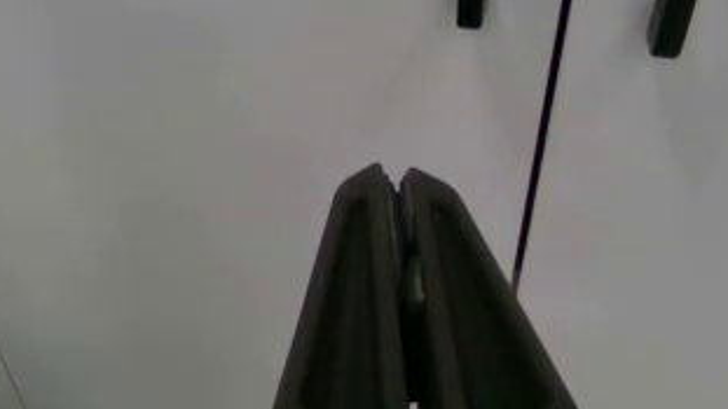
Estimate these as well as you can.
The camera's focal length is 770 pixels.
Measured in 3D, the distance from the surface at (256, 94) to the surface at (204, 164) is 59mm.
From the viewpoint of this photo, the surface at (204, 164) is 411mm away.
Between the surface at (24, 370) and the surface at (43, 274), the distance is 129mm.
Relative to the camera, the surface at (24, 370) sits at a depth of 589mm.
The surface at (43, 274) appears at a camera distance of 505mm.
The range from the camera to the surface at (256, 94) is 375mm.
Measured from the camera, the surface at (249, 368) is 513mm away.
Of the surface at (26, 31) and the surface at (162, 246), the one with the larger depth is the surface at (162, 246).
